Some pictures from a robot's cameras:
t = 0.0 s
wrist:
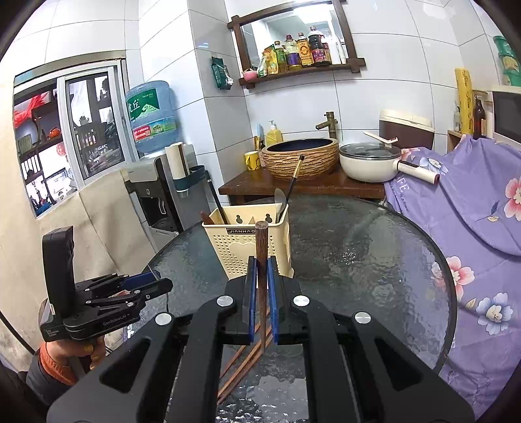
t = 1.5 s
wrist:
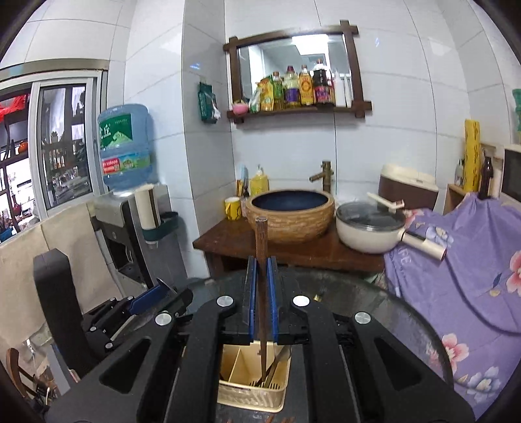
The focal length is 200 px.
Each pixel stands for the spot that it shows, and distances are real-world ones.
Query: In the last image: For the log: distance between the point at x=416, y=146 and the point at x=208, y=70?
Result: Straight line: 116.2 cm.
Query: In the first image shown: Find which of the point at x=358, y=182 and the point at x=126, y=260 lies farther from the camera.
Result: The farther one is the point at x=126, y=260.
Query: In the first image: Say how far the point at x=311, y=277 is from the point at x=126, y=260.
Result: It's about 112.9 cm.
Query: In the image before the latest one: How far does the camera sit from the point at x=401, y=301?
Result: Looks like 26.5 cm.
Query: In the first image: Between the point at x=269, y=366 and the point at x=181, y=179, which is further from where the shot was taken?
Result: It would be the point at x=181, y=179.
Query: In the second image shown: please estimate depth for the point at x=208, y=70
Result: Maybe 84.0 cm.
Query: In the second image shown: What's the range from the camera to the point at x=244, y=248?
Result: Roughly 78.5 cm from the viewpoint.
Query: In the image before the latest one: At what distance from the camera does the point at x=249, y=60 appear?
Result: Looks like 103.8 cm.
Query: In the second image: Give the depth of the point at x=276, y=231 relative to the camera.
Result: Its depth is about 73.5 cm.
